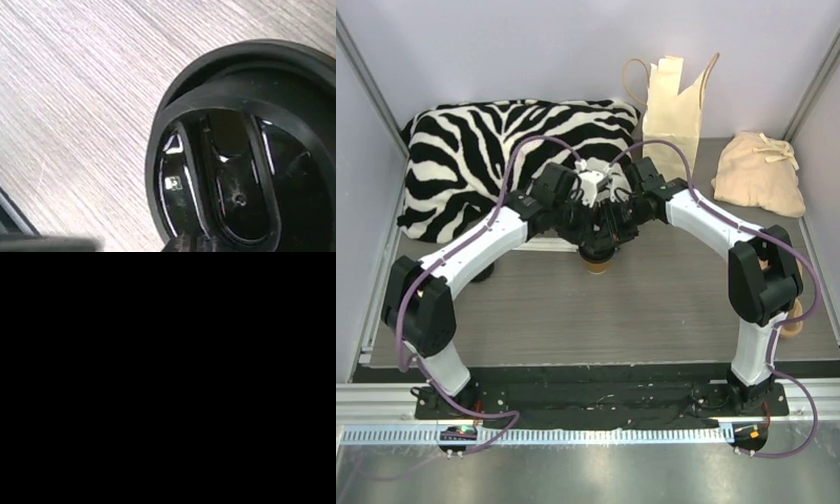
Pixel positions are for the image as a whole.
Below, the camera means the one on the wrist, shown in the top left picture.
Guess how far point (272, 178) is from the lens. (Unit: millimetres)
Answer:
125
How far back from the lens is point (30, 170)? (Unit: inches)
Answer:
16.1
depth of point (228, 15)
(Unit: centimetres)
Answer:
24.8
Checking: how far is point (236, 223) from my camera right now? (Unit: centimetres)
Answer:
13.9
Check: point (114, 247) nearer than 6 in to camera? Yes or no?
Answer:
no
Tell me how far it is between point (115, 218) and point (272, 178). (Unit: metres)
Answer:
0.238
